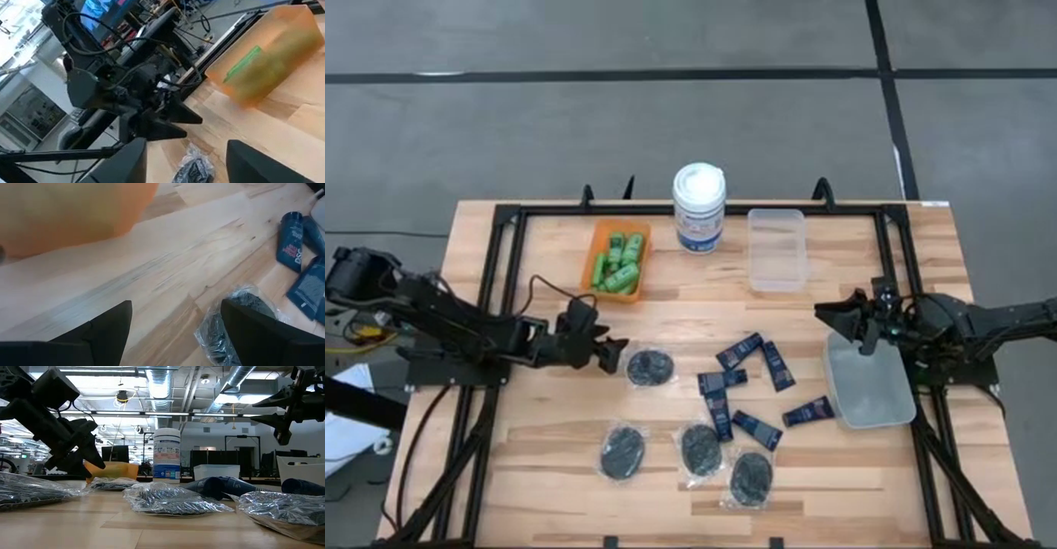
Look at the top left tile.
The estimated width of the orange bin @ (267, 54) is 180mm.
